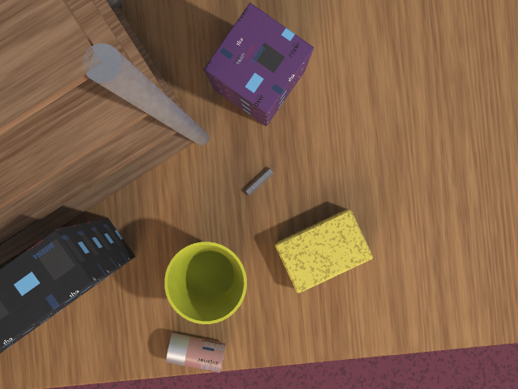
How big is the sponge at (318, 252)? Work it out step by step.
Actual span: about 9.0 cm
Edge pixels: (286, 268), (361, 232)
Span in pixels = sqrt((361 - 286)^2 + (268 - 232)^2) = 83 px
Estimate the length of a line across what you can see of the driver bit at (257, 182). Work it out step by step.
Actual span: about 3.7 cm
Edge pixels: (246, 193), (271, 170)
Span in pixels = sqrt((271 - 246)^2 + (193 - 170)^2) = 34 px
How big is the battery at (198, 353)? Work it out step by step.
Actual span: about 6.2 cm
Edge pixels: (167, 347), (223, 358)
Span in pixels = sqrt((223 - 167)^2 + (358 - 347)^2) = 57 px
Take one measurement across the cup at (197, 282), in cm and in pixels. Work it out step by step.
Actual span: about 8.4 cm
Edge pixels: (164, 282), (246, 282)
Span in pixels = 246 - 164 = 82 px
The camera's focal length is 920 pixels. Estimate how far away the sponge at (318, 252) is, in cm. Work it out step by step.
Depth = focal length * actual span / span in pixels = 920 * 9.0 / 83 = 99.8 cm
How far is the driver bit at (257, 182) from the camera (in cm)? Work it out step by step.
Depth = focal length * actual span / span in pixels = 920 * 3.7 / 34 = 100.1 cm
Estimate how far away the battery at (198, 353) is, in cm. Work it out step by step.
Depth = focal length * actual span / span in pixels = 920 * 6.2 / 57 = 100.1 cm
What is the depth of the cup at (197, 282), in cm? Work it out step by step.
Depth = focal length * actual span / span in pixels = 920 * 8.4 / 82 = 94.2 cm
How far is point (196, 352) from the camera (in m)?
1.00
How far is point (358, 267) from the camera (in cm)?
103.5
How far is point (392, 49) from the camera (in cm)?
103.2
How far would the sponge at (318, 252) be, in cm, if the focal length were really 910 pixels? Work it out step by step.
Depth = focal length * actual span / span in pixels = 910 * 9.0 / 83 = 98.7 cm
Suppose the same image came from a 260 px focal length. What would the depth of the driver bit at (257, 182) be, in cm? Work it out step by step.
Depth = focal length * actual span / span in pixels = 260 * 3.7 / 34 = 28.3 cm
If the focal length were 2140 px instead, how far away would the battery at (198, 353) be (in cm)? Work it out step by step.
Depth = focal length * actual span / span in pixels = 2140 * 6.2 / 57 = 232.8 cm
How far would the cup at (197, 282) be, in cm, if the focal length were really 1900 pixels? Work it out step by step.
Depth = focal length * actual span / span in pixels = 1900 * 8.4 / 82 = 194.6 cm
